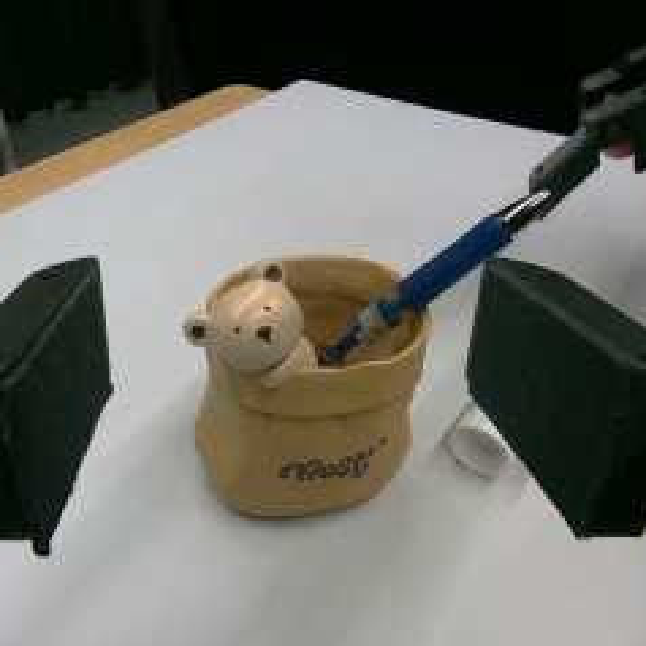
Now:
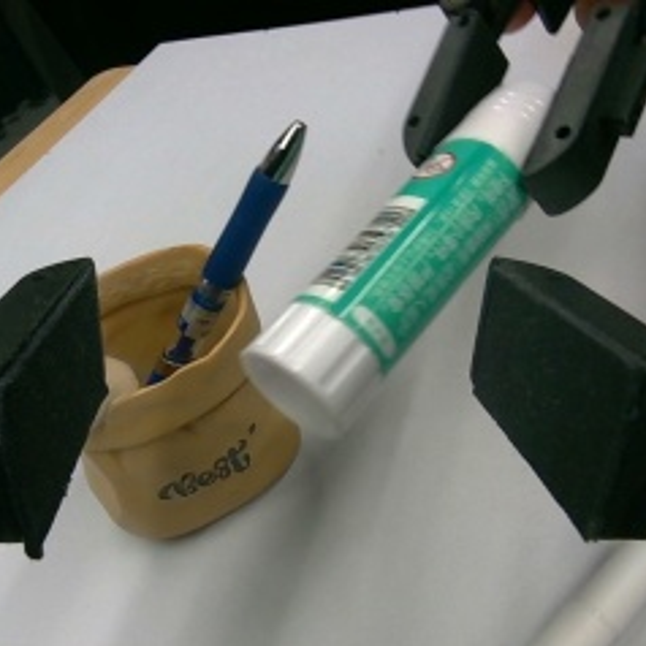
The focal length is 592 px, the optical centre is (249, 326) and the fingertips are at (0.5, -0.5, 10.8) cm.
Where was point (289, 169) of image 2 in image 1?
[522, 227]
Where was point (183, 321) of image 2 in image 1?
[357, 324]
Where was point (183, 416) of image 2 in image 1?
[343, 406]
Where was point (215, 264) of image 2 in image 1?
[413, 284]
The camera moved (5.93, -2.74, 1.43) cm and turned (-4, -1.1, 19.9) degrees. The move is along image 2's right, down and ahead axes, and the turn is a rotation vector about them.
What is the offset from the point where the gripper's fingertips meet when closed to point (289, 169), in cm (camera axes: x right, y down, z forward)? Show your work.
Same point in image 1: (522, 227)
Lens distortion: small
Corrected for the turn = (522, 227) rotated by (4, 1.1, -19.9) degrees = (482, 92)
Disparity in x = 482 - 289 = 193 px
Pixels from centre = 482 - 249 = 233 px
Depth = (focal length * move right - pixels from centre * move ahead) / disparity = (592 * 5.93 - 233 * 1.43) / 193 = (3510.56 - 333.19) / 193 = 3177.37 / 193 = 16.5 cm
Right of the camera = (x - centre x) * depth / focal length = (289 - 249) * 16.5 / 592 = 1.1 cm
Down from the camera = (y - centre y) * depth / focal length = (169 - 326) * 16.5 / 592 = -4.4 cm
Offset = (right, down, depth) - fingertips = (1.1, -4.4, 16.5) - (0.5, -0.5, 10.8) = (0.6, -3.9, 5.7) cm
Between the fingers? no
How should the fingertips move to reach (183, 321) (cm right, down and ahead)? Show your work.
Same point in image 1: (357, 324)
Lens distortion: small
Corrected for the turn = (357, 324) rotated by (4, 1.1, -19.9) degrees = (355, 244)
Disparity in x = 355 - 183 = 172 px
Pixels from centre = 355 - 249 = 106 px
Depth = (focal length * move right - pixels from centre * move ahead) / disparity = (592 * 5.93 - 106 * 1.43) / 172 = (3510.56 - 151.58) / 172 = 3358.98 / 172 = 19.5 cm
Right of the camera = (x - centre x) * depth / focal length = (183 - 249) * 19.5 / 592 = -2.2 cm
Down from the camera = (y - centre y) * depth / focal length = (321 - 326) * 19.5 / 592 = -0.2 cm
Offset = (right, down, depth) - fingertips = (-2.2, -0.2, 19.5) - (0.5, -0.5, 10.8) = (-2.7, 0.3, 8.7) cm
Between the fingers? no
